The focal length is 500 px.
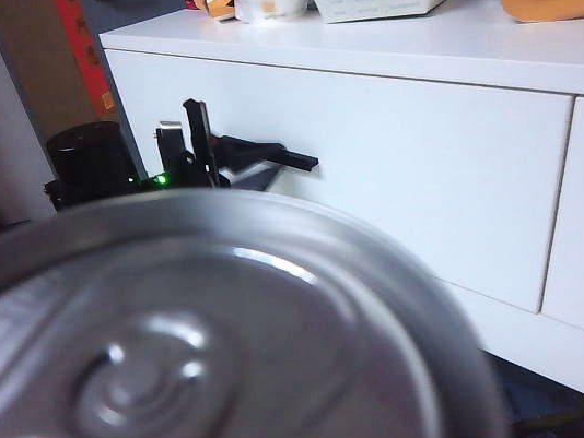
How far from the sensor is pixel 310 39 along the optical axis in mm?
475

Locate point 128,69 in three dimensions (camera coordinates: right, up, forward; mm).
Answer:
(-220, 201, 677)

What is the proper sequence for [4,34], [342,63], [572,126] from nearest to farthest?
[572,126]
[342,63]
[4,34]

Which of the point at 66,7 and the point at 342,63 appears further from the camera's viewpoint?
the point at 66,7

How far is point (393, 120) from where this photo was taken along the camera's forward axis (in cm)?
42.4

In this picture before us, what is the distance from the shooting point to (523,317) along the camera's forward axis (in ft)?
1.425

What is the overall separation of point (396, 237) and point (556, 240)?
149mm

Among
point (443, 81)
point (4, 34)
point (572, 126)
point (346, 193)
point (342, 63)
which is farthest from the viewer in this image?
point (4, 34)

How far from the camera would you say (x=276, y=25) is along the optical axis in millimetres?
551

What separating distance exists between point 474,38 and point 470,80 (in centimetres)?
5.3

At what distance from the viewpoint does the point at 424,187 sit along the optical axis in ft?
1.431

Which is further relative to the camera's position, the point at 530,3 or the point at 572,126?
the point at 530,3

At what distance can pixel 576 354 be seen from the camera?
16.34 inches

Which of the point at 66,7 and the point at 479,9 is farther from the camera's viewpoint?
the point at 66,7

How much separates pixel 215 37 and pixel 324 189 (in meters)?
0.206

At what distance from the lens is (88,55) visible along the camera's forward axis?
1.914 meters

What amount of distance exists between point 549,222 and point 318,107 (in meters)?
0.223

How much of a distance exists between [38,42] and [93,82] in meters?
0.250

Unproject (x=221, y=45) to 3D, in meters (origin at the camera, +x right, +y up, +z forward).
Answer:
(-0.074, 0.181, 0.526)

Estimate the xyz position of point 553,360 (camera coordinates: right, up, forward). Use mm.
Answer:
(229, -125, 435)

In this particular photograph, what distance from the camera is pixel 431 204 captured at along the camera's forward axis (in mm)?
440

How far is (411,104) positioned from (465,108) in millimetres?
45

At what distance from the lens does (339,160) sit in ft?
1.613
